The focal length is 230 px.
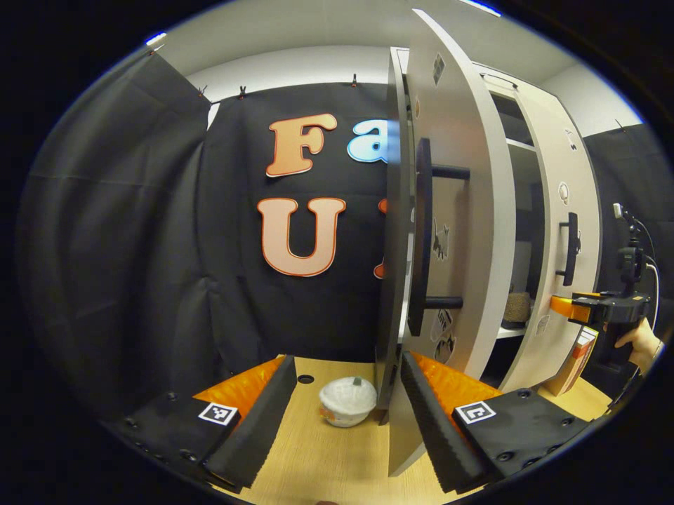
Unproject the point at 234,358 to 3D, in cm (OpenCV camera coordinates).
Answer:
(-45.3, 52.1, 81.1)

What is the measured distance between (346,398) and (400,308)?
0.890 feet

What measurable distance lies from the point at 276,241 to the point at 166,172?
0.52m

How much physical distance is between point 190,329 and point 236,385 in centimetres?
76.2

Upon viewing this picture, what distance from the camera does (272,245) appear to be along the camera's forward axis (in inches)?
31.37

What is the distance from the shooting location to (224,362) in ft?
2.56

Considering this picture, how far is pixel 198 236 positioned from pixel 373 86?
3.417 feet

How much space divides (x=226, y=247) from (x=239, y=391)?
811 mm

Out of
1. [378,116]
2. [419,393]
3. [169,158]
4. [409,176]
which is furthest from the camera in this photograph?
[378,116]

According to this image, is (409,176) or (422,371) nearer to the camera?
(422,371)

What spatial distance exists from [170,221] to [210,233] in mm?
173

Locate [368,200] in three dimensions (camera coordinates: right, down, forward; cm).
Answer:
(10.5, -20.2, 73.7)

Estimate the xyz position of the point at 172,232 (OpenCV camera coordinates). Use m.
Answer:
(-0.566, -0.079, 0.618)

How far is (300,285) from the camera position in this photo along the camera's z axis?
810 millimetres

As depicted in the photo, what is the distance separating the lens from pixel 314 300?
0.81m

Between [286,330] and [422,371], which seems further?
[286,330]

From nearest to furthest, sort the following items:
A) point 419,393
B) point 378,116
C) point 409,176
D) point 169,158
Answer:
1. point 419,393
2. point 409,176
3. point 169,158
4. point 378,116

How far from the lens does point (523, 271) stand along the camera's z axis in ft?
1.86

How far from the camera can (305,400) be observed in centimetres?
51.7

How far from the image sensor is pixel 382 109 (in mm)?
756

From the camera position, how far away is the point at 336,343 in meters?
0.82

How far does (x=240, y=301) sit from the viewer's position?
2.715ft

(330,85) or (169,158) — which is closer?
(169,158)
